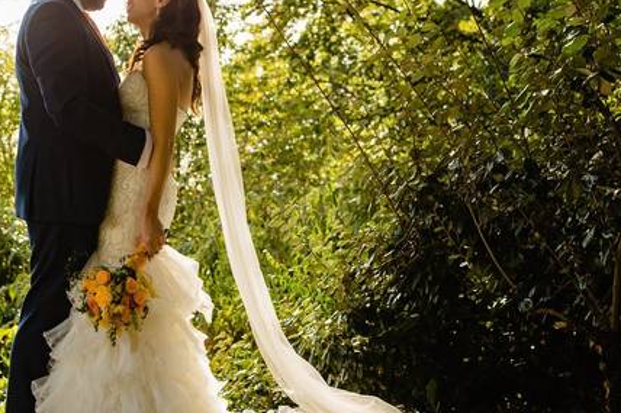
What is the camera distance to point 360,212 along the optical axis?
5.34 m

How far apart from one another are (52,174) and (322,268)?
257 centimetres

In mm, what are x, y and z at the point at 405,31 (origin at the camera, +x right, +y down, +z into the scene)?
(458, -848, 4529)

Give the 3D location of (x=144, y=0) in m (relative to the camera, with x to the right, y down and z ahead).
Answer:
(-0.68, -0.84, 3.75)

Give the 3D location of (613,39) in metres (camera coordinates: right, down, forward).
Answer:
(1.18, -0.66, 3.74)

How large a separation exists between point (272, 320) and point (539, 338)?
1.34 m

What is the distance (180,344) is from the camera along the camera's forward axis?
3754 mm

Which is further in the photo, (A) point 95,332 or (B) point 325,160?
(B) point 325,160

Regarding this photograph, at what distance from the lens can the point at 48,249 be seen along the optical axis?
3775 mm

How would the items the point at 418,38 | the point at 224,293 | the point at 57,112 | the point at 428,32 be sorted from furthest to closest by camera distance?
the point at 224,293 > the point at 428,32 > the point at 418,38 > the point at 57,112

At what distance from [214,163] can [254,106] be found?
457cm

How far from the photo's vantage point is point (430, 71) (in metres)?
4.10

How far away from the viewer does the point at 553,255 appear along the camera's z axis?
4.19 m

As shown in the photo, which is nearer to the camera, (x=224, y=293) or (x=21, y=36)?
(x=21, y=36)

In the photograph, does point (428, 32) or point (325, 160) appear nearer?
point (428, 32)

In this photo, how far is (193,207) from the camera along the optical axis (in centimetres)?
836

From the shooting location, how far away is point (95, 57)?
369 cm

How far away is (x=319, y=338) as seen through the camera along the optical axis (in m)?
5.18

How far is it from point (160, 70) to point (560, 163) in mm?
1762

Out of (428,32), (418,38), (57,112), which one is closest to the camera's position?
(57,112)

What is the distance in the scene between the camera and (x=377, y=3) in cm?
647

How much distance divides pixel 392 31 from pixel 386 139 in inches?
42.1

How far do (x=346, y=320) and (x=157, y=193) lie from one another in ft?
5.47
